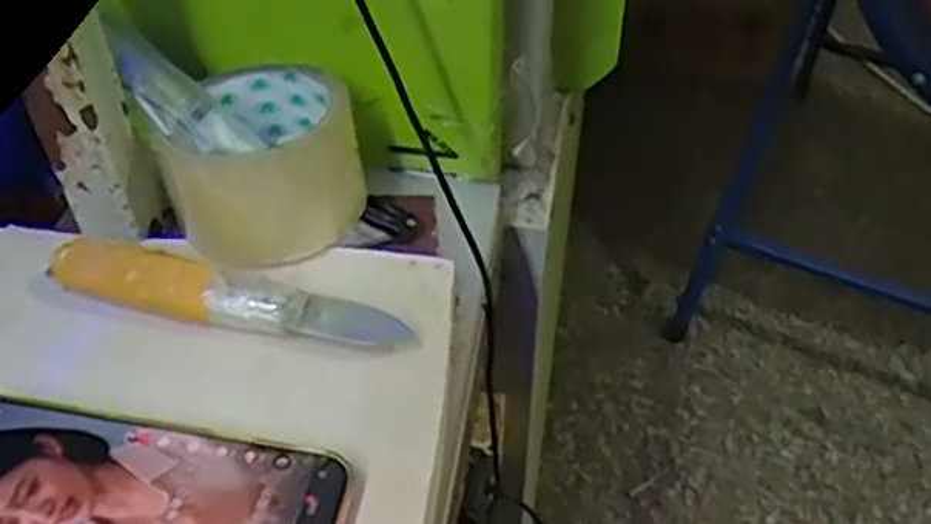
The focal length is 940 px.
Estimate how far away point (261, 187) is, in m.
0.428
